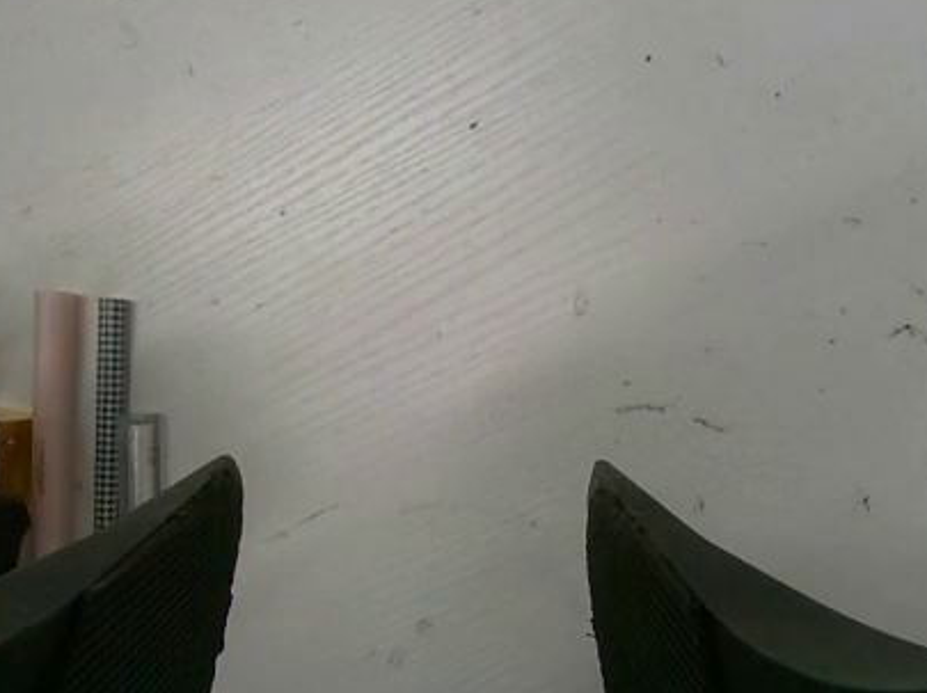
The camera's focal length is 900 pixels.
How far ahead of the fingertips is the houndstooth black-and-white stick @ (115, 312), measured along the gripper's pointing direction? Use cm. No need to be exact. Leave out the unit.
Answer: 13
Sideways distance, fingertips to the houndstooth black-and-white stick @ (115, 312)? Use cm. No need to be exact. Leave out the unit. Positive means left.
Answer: 11
